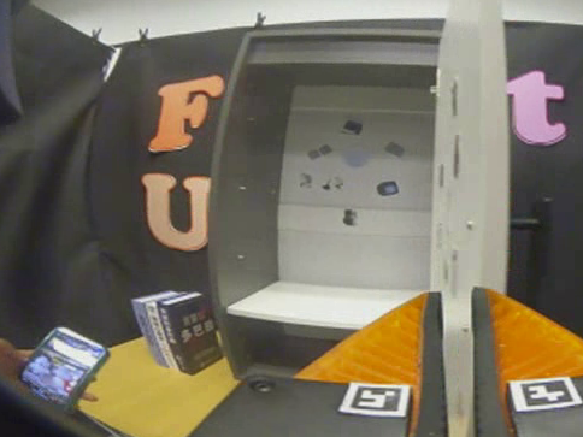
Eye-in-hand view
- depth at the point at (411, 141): 36.2 in
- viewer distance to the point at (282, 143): 37.6 in
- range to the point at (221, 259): 29.4 in
